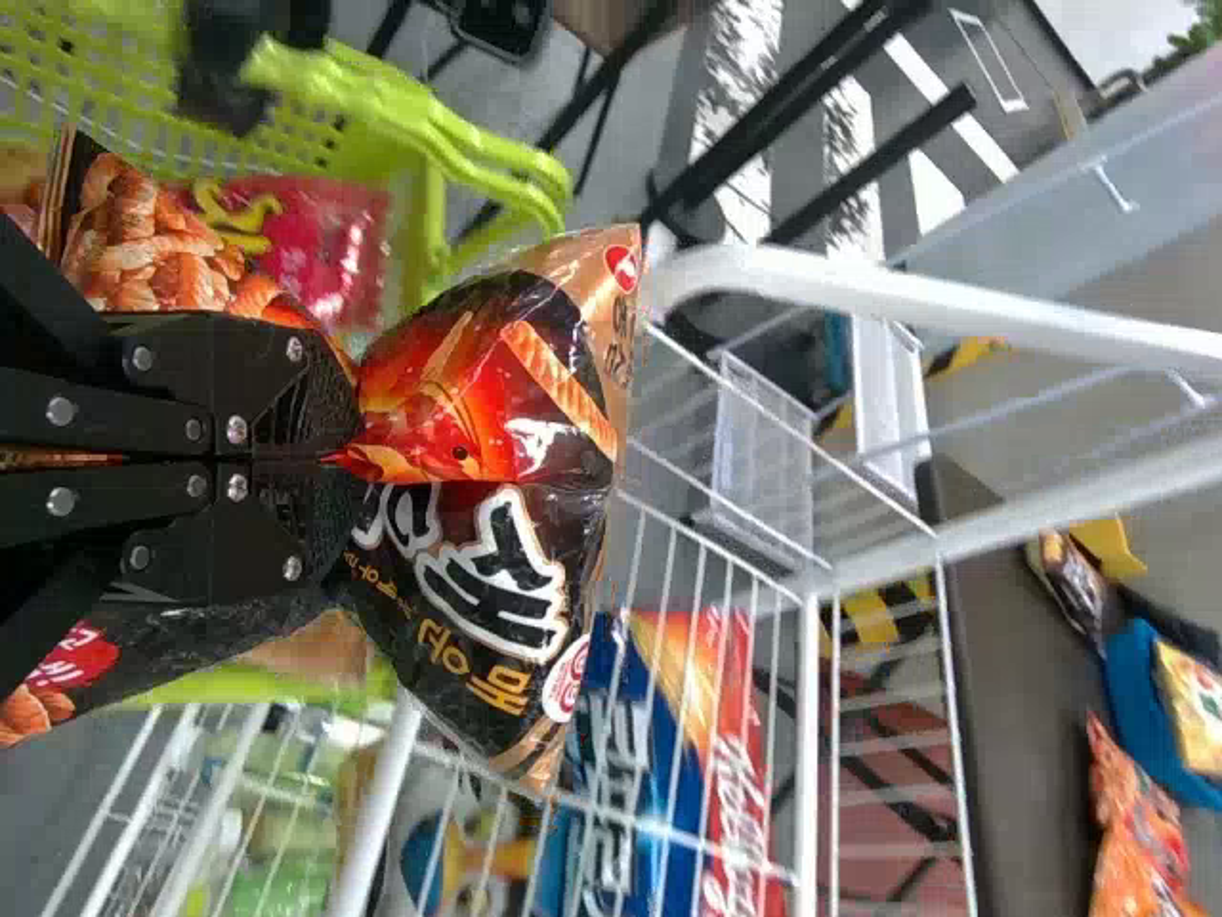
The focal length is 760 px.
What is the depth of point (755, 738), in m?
0.439
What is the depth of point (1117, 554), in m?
1.371
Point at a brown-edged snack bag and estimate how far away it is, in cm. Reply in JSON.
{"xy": [493, 396], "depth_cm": 15.7}
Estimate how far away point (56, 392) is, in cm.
9.5
